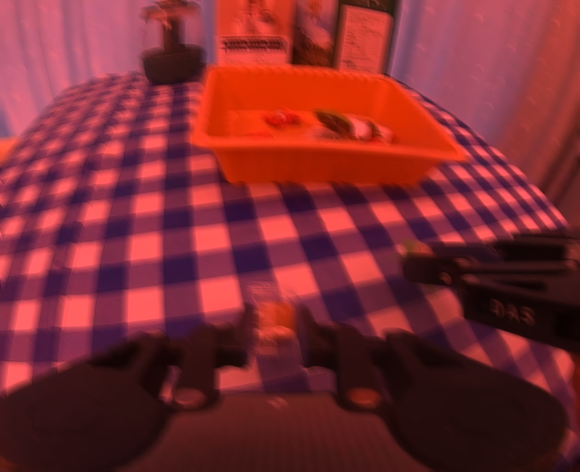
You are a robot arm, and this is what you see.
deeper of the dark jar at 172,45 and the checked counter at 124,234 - The dark jar.
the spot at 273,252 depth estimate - 235 millimeters.
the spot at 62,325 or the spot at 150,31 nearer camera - The spot at 62,325.
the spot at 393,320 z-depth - 203 millimeters.
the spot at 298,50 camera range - 506 millimeters.
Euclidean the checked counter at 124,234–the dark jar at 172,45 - 423 millimeters.
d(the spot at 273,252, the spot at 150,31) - 487 millimeters.
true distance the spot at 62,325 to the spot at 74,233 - 94 millimeters.
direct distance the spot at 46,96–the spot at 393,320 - 1164 millimeters.
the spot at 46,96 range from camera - 684 millimeters.
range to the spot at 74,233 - 221 millimeters.
